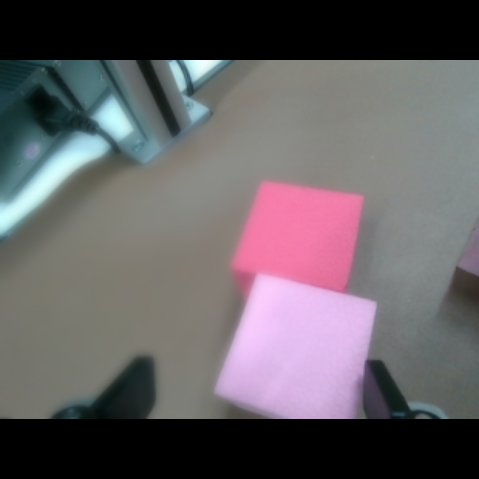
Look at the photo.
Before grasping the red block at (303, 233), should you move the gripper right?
yes
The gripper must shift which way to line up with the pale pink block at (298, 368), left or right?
From the hand's current position, the pale pink block at (298, 368) is to the right.
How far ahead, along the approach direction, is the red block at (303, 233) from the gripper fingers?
Moving straight along its axis, the tool tip reaches the level of the red block at (303, 233) after 1.3 in.
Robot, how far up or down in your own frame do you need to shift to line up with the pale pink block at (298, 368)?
Viewed through the wrist-mounted camera, the pale pink block at (298, 368) is displaced vertically from the gripper's boresight by 0.3 in up.
